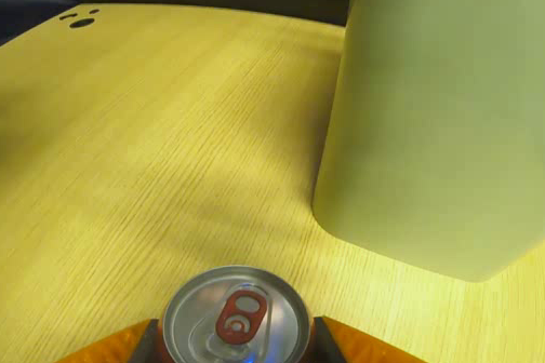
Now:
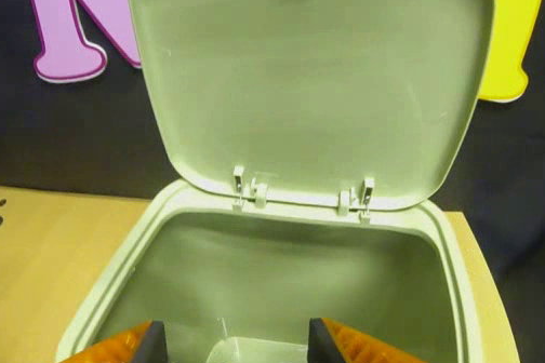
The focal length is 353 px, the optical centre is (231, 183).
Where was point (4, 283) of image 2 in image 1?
[89, 63]
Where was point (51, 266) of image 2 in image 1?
[150, 50]
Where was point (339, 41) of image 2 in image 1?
out of view
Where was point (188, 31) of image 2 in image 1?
out of view
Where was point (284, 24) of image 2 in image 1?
out of view
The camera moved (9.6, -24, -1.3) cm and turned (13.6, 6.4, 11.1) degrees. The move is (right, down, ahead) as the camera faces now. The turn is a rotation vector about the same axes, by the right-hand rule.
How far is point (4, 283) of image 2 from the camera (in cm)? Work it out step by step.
Match in image 1: (89, 63)
Lens distortion: too large to triangulate
Estimated depth ≈ 49.6 cm
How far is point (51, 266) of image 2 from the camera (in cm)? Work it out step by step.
Match in image 1: (150, 50)
Lens distortion: too large to triangulate
Estimated depth ≈ 53.6 cm
